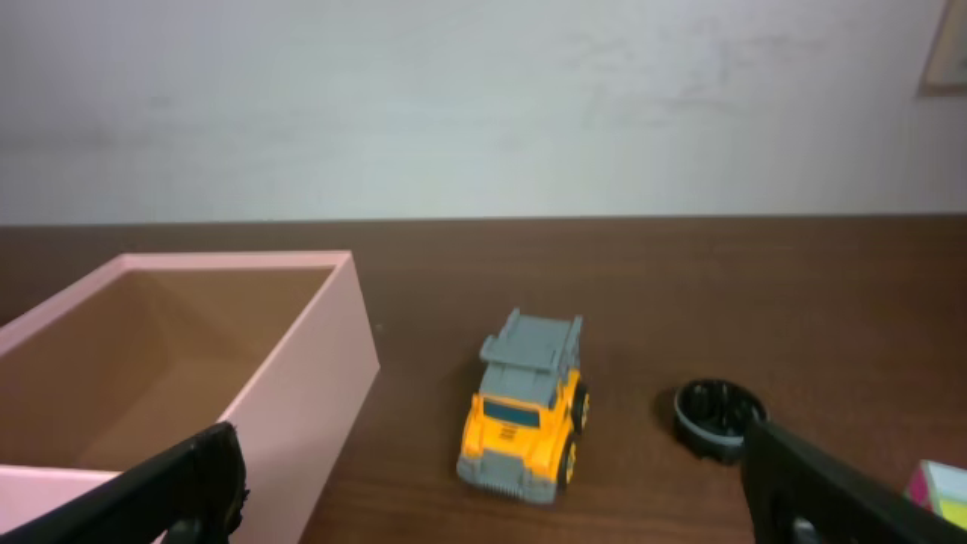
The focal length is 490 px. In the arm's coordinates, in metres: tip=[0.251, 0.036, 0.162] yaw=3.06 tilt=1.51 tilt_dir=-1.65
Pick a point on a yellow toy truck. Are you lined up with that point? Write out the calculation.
Yellow toy truck: at (532, 401)
Spot straight below the gripper: below the image
Gap right in the image ≈ 0.019 m
Gap up in the image ≈ 0.129 m
Image right, in the arm's axes = (cos(yaw), sin(yaw)) = (cos(3.06), sin(3.06)) = (-0.997, 0.082)
Image up, in the arm's axes = (-sin(yaw), cos(yaw)) = (-0.082, -0.997)
Move = gap right × image right + gap up × image up = 0.019 × (-0.997, 0.082) + 0.129 × (-0.082, -0.997) = (-0.030, -0.127) m
Target = tip + move = (0.251, 0.036) + (-0.030, -0.127) = (0.221, -0.091) m
Length of the move = √((-0.030)² + (-0.127)²) = 0.130 m
Lined up (within 0.02 m)? 0.130 ≥ 0.02, so no
